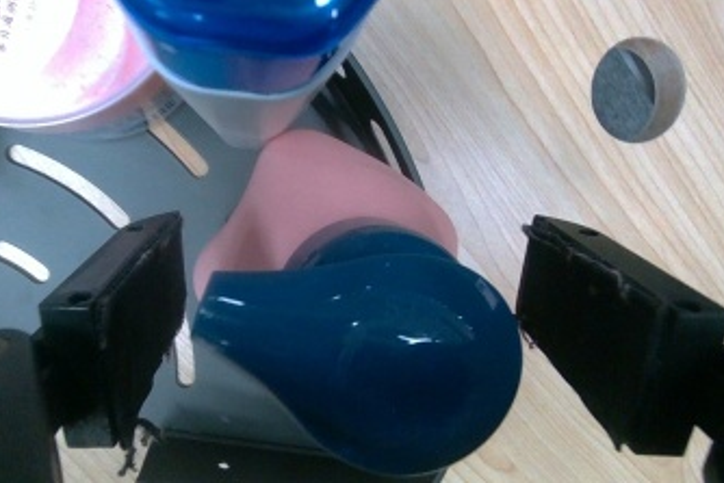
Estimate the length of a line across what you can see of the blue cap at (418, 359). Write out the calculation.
Actual span ≈ 4.3 cm
Edge pixels: (261, 381), (519, 346)
Apparent span = sqrt((519 - 261)^2 + (381 - 346)^2) = 260 px
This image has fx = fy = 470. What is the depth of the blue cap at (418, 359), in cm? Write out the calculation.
Depth = focal length * actual span / apparent span = 470 * 4.3 / 260 = 7.8 cm
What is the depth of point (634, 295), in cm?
7.1
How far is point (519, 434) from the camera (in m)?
0.238
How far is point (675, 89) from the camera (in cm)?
23.2
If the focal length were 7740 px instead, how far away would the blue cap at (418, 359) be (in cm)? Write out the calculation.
Depth = focal length * actual span / apparent span = 7740 * 4.3 / 260 = 128.0 cm
